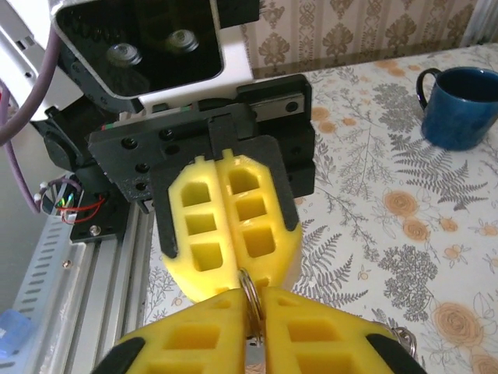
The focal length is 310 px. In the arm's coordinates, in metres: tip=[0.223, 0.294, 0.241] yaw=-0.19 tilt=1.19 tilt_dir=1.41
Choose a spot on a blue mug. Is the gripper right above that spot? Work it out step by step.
Blue mug: pixel (461, 112)
Going straight down, the gripper lands: below the image
Error right in the image ≈ 0.259 m
Error up in the image ≈ 0.292 m
Image right, in the arm's axes = (cos(yaw), sin(yaw)) = (cos(-0.19), sin(-0.19)) = (0.982, -0.189)
Image up, in the arm's axes = (-sin(yaw), cos(yaw)) = (0.189, 0.982)
Move = error right × image right + error up × image up = 0.259 × (0.982, -0.189) + 0.292 × (0.189, 0.982) = (0.310, 0.238) m
Goal = tip + move = (0.223, 0.294) + (0.310, 0.238) = (0.533, 0.532) m
Length of the move = √(0.310² + 0.238²) = 0.391 m
Lined up (within 0.02 m)? 0.391 ≥ 0.02, so no
